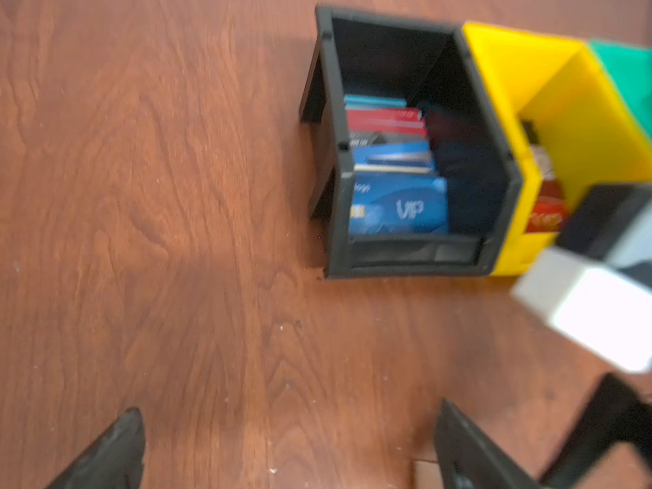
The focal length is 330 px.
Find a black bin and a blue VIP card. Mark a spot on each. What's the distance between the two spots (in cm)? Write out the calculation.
Black bin: at (387, 57), depth ≈ 27.6 cm
Blue VIP card: at (397, 204), depth ≈ 25.7 cm
Offset in the image plane ≈ 11.5 cm
Depth offset = 27.6 - 25.7 = 1.9 cm
Distance = √(offset in the image plane² + depth offset²) = √(11.5² + 1.9²) = 11.7 cm
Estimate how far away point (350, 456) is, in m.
0.200
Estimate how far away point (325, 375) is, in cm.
21.8
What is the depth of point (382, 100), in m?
0.312
